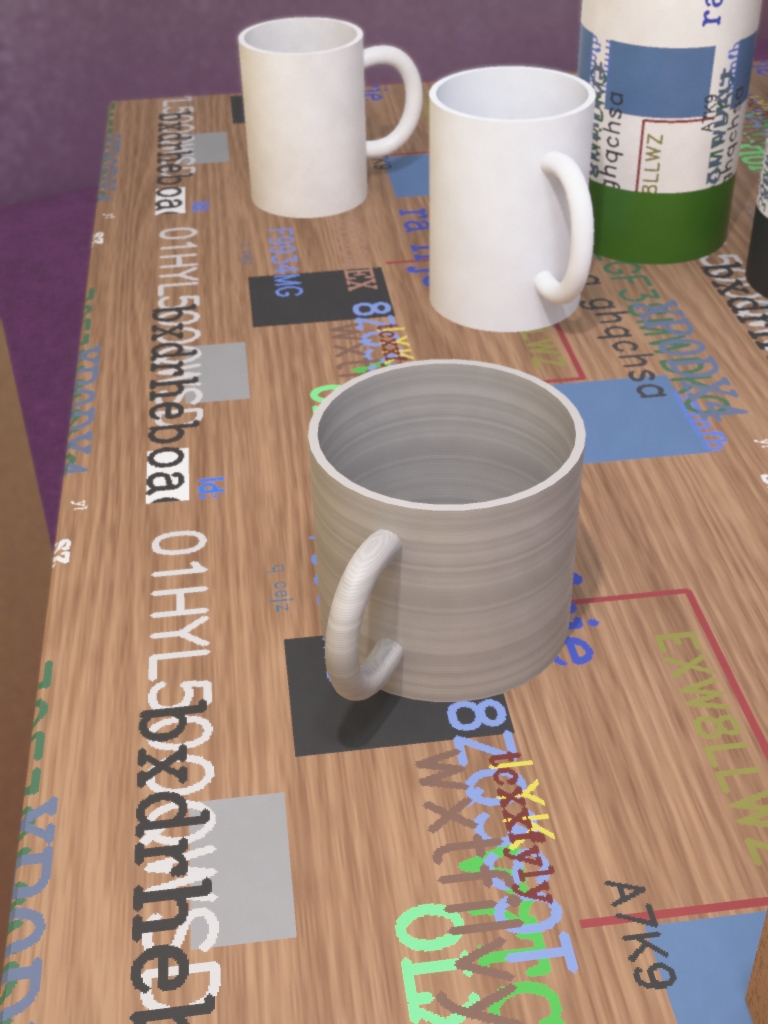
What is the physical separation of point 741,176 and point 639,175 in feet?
0.492

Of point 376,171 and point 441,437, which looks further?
point 376,171

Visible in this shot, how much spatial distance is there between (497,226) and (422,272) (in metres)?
0.092

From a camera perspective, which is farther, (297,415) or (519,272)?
(519,272)

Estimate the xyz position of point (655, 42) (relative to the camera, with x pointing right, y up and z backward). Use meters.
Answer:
(0.130, 0.225, -0.621)

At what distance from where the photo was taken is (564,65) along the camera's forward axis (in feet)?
11.995

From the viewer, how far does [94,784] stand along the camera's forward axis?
15.95 inches

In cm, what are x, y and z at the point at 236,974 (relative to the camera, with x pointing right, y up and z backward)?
(-4.0, -12.5, -35.0)

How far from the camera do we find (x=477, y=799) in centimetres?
39.7

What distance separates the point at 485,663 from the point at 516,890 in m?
0.079

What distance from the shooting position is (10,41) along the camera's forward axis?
113.32 inches

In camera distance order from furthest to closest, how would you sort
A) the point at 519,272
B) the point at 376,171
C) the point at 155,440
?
the point at 376,171 → the point at 519,272 → the point at 155,440

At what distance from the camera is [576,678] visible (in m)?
0.439

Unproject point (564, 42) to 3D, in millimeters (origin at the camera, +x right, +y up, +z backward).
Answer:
(503, 1309, -3616)

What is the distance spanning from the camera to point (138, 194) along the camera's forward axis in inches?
30.61

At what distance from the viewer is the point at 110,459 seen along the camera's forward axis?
55.0 cm

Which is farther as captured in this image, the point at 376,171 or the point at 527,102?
the point at 376,171

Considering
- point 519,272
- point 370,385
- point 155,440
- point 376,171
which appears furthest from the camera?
point 376,171

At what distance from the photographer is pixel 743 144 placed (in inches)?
32.37

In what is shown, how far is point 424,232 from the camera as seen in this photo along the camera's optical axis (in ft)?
2.383

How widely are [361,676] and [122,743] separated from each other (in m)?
0.086

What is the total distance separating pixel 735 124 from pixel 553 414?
300 millimetres

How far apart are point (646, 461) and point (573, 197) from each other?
0.122 metres
